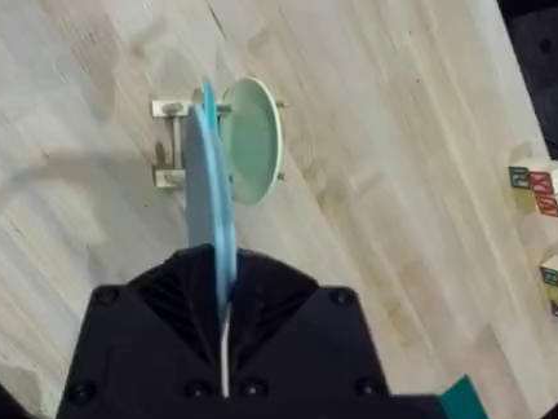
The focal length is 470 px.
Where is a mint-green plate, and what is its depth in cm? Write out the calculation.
Location: (249, 123)
Edges: (250, 79), (250, 203)
Size in the image = 203 - 79 = 124 px
Physical size: about 10.8 cm
Depth = focal length * physical size / size in the image = 470 * 10.8 / 124 = 40.9 cm
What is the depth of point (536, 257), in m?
0.66
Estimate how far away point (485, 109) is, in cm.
58.2
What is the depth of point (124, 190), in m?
0.47
